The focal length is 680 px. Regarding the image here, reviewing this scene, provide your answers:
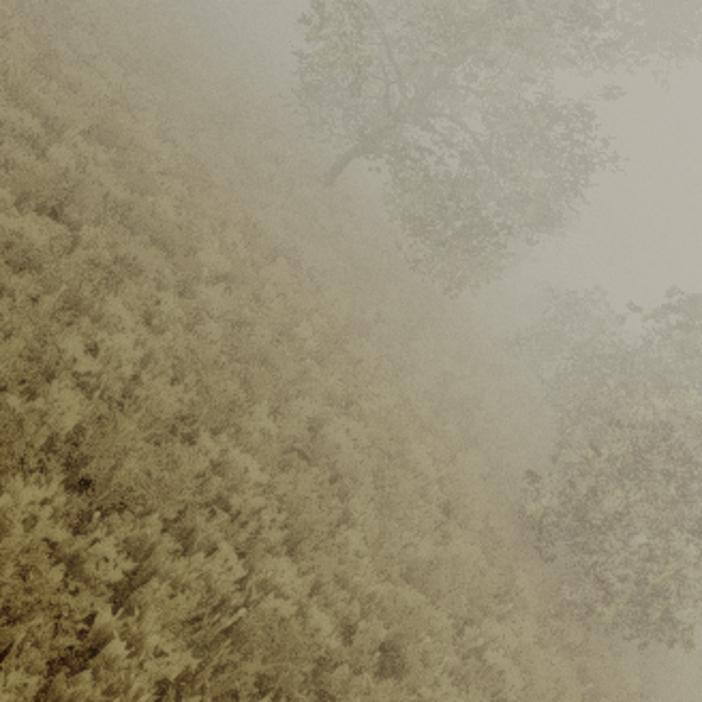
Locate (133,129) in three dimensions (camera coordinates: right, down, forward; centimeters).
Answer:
(-379, -405, 1327)

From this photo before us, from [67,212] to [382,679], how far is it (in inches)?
266

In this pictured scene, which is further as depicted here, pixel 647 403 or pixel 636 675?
pixel 647 403

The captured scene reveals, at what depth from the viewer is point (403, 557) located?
846 centimetres

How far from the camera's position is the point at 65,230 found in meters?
9.14

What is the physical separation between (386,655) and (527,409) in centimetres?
1315

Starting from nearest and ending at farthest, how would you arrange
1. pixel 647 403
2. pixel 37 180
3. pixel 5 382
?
1. pixel 5 382
2. pixel 37 180
3. pixel 647 403

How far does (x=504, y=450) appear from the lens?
14.8 metres

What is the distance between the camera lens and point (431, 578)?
843 centimetres

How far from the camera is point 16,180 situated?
9.03m

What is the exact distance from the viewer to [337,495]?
9.44m

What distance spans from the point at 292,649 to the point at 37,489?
246 cm

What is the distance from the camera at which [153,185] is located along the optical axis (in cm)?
1144

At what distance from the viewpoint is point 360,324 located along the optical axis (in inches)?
558

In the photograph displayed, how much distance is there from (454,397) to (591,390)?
369 cm

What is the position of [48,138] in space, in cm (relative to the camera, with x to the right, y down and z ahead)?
(-403, -296, 1030)

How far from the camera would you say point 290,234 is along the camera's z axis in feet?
53.5

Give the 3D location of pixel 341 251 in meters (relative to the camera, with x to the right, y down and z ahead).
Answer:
(-0.12, -2.67, 18.48)

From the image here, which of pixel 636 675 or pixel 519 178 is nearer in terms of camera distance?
pixel 636 675

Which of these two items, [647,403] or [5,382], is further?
[647,403]

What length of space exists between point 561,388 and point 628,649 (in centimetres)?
959

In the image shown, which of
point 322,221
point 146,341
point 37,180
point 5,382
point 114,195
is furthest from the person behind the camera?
point 322,221

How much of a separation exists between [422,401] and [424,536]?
4.38 metres
